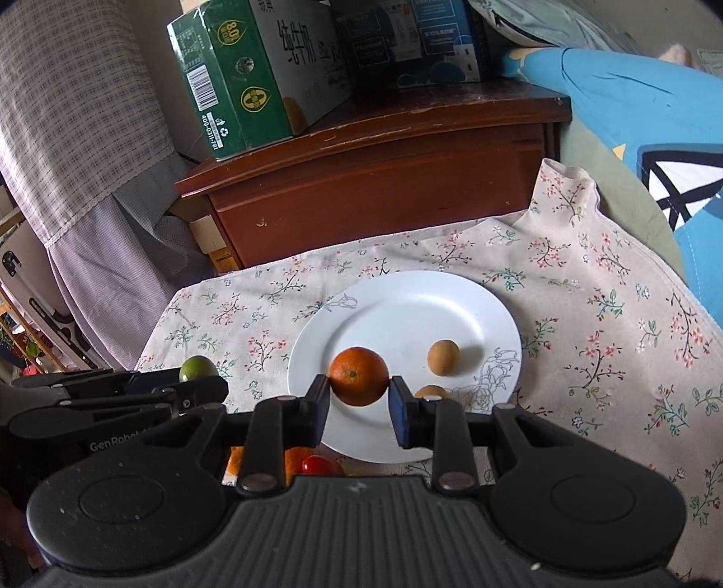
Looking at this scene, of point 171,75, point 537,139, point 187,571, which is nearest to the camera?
point 187,571

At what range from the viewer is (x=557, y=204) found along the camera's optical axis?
31.3 cm

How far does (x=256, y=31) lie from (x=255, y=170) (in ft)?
0.545

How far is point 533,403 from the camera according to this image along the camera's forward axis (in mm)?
222

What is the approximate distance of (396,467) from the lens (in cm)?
22.1

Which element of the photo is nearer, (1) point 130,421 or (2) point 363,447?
(1) point 130,421

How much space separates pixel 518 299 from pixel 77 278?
2.523 feet

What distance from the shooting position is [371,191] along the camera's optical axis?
0.390 m

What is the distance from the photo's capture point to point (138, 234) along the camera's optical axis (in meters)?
0.529

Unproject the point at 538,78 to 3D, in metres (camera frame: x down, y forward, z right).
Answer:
(-0.293, 0.315, 0.235)

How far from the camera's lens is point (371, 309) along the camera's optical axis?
0.345 m

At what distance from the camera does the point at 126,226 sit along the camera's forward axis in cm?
50.6

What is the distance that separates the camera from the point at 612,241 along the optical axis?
0.747 feet

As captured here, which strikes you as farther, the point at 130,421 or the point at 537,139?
the point at 537,139

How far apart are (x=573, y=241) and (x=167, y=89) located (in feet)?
2.825

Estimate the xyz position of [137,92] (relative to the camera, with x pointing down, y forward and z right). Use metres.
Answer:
(-0.431, 0.470, -0.446)

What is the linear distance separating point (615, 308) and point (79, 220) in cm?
81.7

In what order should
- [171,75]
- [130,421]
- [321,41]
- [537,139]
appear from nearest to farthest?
1. [130,421]
2. [537,139]
3. [321,41]
4. [171,75]

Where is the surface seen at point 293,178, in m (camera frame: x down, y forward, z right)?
(-0.152, 0.381, -0.076)

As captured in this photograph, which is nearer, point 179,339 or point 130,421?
point 130,421

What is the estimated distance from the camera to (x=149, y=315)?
61.1cm

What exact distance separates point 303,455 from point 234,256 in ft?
1.123

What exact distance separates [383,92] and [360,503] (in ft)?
1.956
